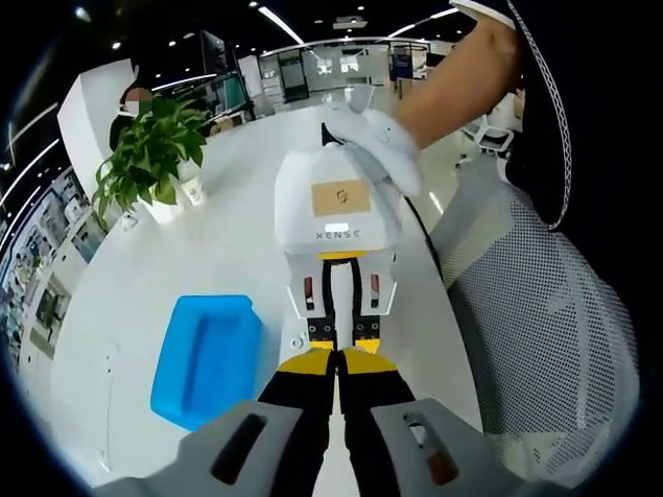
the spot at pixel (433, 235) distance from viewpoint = 320 mm.
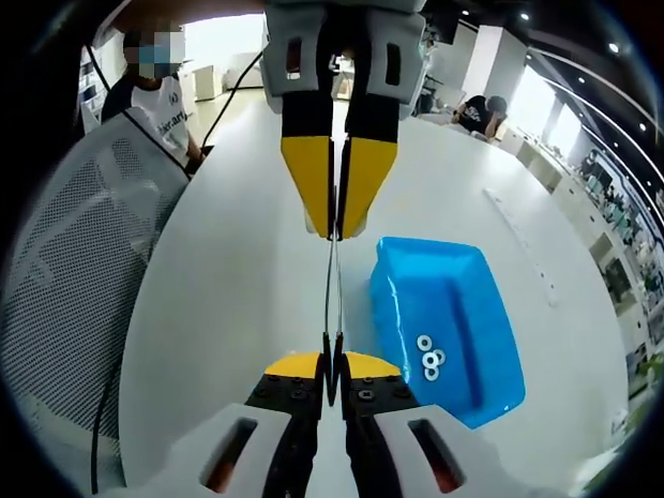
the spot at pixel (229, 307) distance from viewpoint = 185 mm.
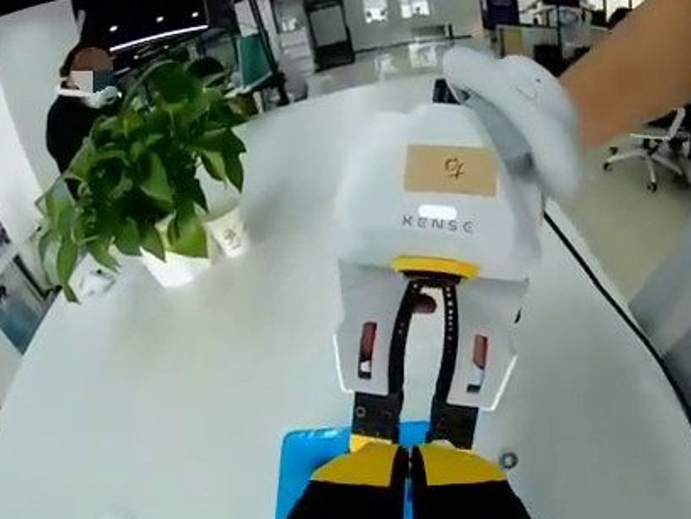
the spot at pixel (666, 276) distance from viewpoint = 256 mm.
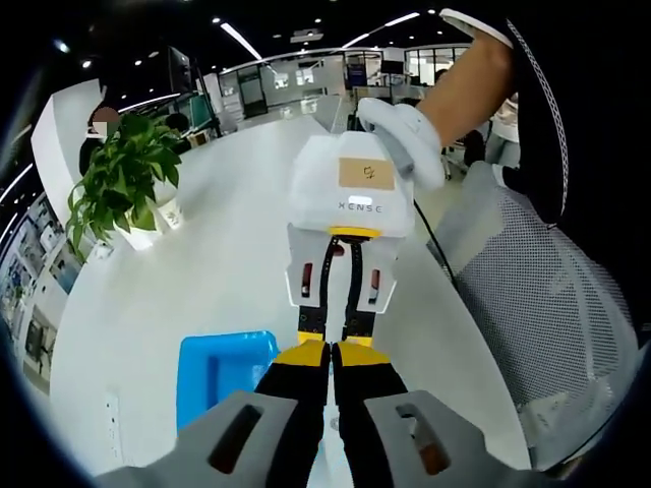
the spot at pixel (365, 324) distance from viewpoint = 159 mm.
